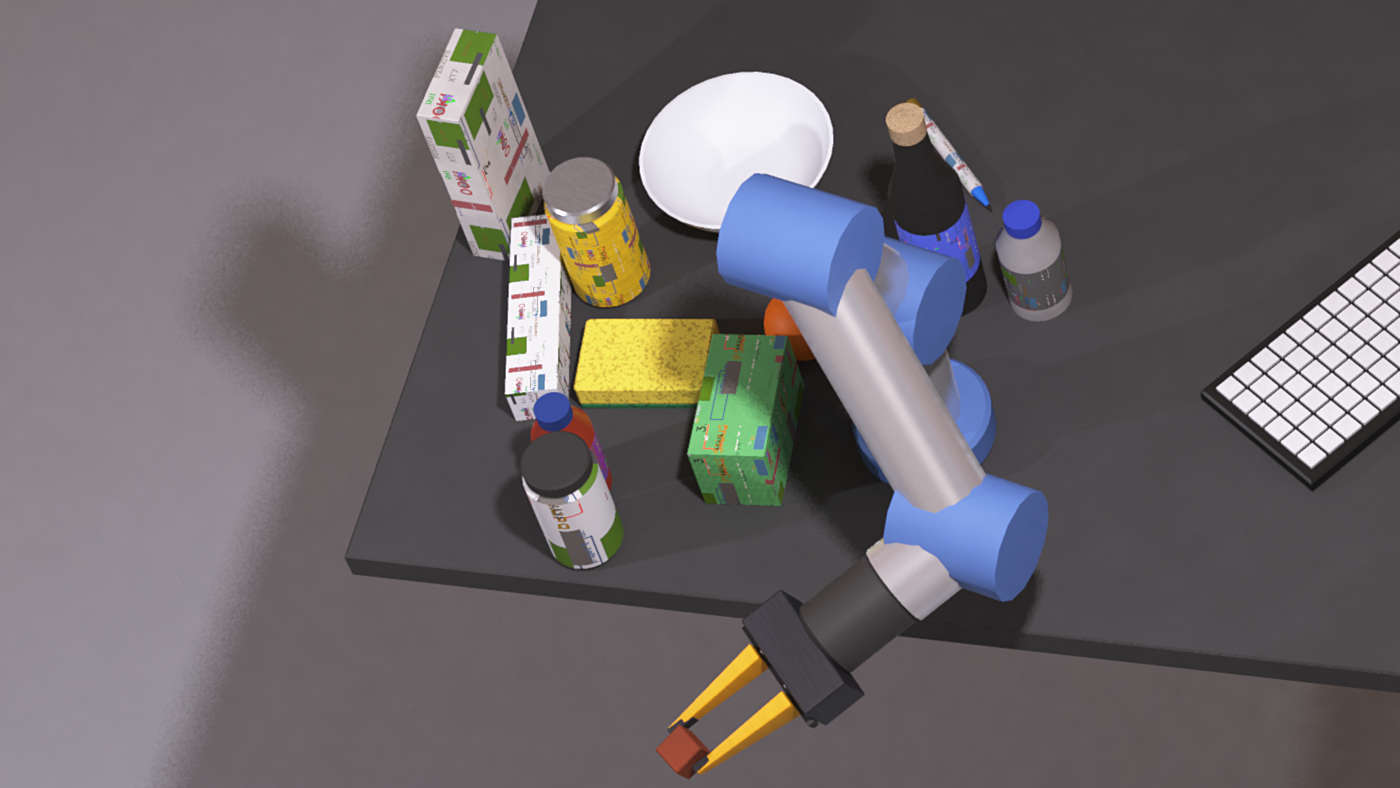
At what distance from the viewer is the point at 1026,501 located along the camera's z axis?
3380mm

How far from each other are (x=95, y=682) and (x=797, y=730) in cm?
78.5

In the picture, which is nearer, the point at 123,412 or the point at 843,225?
the point at 843,225

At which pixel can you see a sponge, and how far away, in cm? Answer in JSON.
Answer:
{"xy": [643, 362], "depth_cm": 376.3}

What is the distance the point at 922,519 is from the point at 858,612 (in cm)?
8.6

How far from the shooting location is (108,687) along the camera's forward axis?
4.899 m

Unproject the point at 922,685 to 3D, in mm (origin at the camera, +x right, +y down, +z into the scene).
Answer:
(229, 300, 4687)

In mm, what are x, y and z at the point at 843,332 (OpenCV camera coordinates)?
(106, -45, 3357)

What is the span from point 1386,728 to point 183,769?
1264 millimetres

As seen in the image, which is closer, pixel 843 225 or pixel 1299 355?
pixel 843 225

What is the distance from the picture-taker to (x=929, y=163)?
3623 mm

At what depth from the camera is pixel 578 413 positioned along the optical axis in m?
3.670

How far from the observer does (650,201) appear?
12.786 ft

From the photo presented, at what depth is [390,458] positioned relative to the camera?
12.454 feet

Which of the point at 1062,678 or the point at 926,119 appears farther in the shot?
the point at 1062,678

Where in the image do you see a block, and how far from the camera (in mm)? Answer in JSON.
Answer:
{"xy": [682, 751], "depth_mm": 3446}

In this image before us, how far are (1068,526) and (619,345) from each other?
1.379 feet

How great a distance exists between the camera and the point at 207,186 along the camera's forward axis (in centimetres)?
528.0

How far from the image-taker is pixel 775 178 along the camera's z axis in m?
3.382
